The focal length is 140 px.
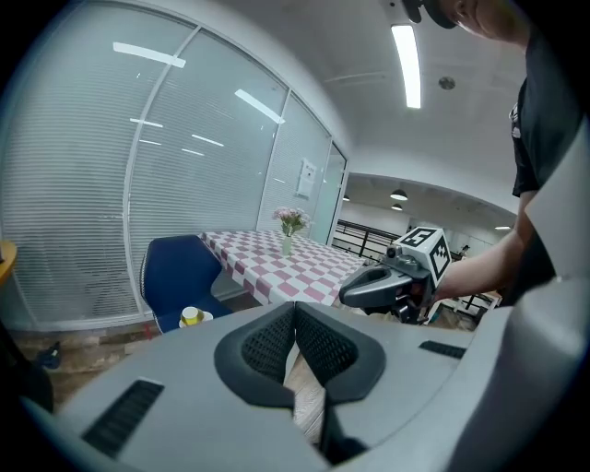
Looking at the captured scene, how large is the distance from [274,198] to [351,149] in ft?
8.43

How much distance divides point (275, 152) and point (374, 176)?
2510 millimetres

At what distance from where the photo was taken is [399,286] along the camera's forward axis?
0.16 m

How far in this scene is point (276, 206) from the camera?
158.4cm

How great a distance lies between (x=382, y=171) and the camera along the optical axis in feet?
8.55

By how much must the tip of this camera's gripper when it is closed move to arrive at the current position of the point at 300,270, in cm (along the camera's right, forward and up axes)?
(2.0, 64.4, -14.8)

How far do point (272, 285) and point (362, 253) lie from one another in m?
3.00

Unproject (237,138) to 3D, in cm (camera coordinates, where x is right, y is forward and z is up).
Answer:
(-50.4, 100.5, 82.7)

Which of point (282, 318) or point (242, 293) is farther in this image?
point (242, 293)

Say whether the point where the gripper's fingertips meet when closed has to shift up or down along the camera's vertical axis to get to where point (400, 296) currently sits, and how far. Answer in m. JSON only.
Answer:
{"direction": "down", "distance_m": 0.038}

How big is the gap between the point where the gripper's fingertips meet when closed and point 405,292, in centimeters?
17.0

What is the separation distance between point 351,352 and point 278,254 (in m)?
0.88

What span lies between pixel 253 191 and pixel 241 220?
309 mm

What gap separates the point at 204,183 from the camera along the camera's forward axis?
3.036 feet

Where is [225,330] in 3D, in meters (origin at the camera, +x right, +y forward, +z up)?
(-0.037, 0.060, -0.051)

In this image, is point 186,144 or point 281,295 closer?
point 281,295

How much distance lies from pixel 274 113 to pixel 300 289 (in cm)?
163.6

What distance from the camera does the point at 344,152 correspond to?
2.58 m

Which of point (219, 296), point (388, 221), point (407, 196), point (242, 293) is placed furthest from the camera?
point (388, 221)

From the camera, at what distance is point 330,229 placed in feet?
10.35

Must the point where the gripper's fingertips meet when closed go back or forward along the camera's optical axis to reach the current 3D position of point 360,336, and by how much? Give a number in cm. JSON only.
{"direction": "back", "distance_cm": 5.6}

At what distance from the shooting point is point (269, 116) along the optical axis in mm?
1150

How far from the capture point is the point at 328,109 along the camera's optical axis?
5.925ft

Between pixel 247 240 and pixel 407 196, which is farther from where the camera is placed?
pixel 407 196

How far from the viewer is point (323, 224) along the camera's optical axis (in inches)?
111.14

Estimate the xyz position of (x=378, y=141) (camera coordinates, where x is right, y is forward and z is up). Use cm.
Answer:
(190.0, 256.5, 214.6)

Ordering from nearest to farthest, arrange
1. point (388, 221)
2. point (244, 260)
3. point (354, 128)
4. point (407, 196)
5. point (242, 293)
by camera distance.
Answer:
point (244, 260)
point (242, 293)
point (354, 128)
point (407, 196)
point (388, 221)
